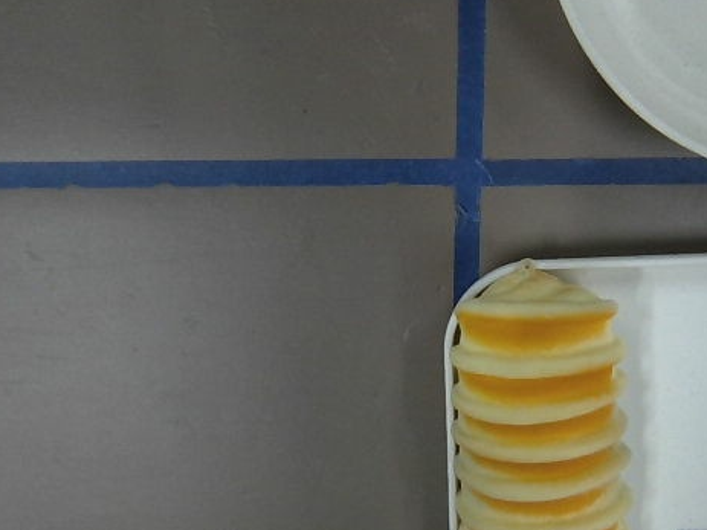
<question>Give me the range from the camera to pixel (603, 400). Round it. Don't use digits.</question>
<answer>Twenty-four centimetres</answer>
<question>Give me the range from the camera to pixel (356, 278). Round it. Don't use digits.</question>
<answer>Twenty-eight centimetres</answer>
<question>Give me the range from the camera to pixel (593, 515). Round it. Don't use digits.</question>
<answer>Twenty-five centimetres</answer>
